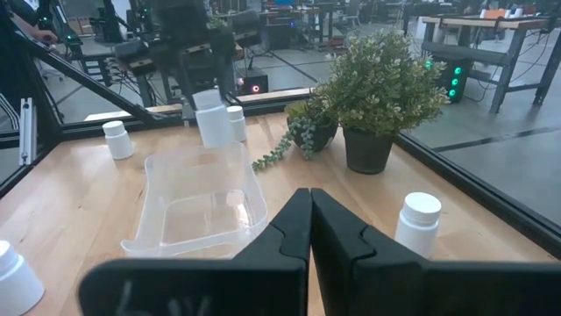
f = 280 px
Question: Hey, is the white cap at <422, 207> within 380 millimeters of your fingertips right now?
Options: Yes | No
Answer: Yes

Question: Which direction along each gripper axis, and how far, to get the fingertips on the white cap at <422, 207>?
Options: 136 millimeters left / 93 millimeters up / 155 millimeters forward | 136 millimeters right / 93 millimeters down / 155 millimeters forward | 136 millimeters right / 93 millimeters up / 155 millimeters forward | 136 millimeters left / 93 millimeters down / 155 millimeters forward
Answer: 136 millimeters right / 93 millimeters down / 155 millimeters forward

